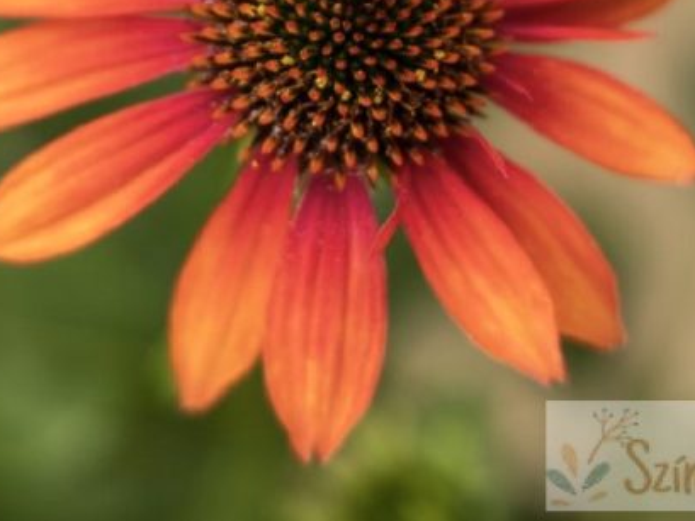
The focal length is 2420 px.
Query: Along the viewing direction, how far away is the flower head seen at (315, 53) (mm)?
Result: About 239mm from the camera.
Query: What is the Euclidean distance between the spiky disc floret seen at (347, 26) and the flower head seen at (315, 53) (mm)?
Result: It comes to 4mm.
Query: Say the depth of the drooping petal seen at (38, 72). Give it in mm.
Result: Close to 233mm.
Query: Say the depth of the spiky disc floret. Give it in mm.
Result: Its depth is about 240mm.
